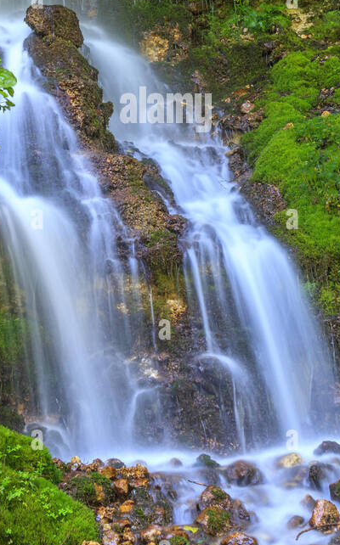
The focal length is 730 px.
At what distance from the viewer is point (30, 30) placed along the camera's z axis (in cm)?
943

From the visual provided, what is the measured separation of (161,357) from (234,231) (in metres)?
1.72

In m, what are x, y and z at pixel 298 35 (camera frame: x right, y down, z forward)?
(1.85, -3.38, 10.11)

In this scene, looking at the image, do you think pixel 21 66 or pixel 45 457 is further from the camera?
pixel 21 66

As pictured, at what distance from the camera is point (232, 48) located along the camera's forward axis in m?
10.2

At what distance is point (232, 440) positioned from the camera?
6.23 metres

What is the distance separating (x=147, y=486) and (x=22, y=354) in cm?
176

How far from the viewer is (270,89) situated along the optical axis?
9.51 m

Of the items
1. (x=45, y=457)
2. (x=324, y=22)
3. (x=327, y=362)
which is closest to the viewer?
(x=45, y=457)

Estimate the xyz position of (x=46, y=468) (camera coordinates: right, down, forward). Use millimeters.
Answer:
(-738, 1143, 4628)

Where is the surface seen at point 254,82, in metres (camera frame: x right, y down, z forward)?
(1.17, -2.61, 9.87)

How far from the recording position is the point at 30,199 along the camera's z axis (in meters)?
7.01

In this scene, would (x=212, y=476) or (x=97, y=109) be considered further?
(x=97, y=109)

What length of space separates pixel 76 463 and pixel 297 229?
3.33 meters

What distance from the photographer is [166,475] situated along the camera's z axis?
17.9 ft

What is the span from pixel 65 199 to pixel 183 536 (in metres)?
3.58

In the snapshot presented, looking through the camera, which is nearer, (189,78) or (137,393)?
(137,393)

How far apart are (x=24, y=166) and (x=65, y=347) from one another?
2.00m

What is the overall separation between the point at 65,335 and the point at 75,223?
1.06 meters

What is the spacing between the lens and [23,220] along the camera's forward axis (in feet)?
22.0

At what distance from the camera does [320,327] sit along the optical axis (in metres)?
6.83

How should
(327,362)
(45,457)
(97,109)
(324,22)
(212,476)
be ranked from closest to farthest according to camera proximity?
1. (45,457)
2. (212,476)
3. (327,362)
4. (97,109)
5. (324,22)

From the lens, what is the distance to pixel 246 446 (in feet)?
20.4
